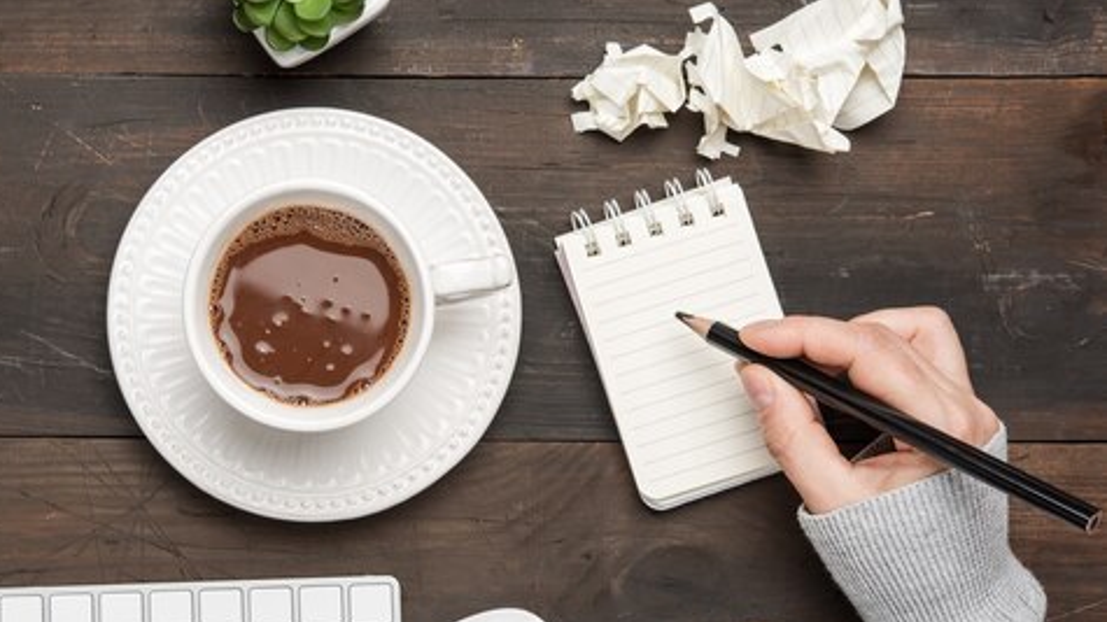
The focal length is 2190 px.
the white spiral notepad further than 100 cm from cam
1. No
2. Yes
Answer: 1
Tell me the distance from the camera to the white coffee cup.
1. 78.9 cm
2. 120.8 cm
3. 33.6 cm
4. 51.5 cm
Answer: 1
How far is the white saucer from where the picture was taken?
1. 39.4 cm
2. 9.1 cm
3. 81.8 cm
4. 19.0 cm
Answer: 3
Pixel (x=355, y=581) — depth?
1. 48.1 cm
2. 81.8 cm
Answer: 2
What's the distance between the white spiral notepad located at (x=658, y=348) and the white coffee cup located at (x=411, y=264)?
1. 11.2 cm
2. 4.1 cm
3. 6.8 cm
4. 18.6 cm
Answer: 1
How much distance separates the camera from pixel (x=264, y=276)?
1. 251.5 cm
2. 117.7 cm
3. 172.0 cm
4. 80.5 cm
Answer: 4
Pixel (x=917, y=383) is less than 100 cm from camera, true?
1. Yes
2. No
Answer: 1
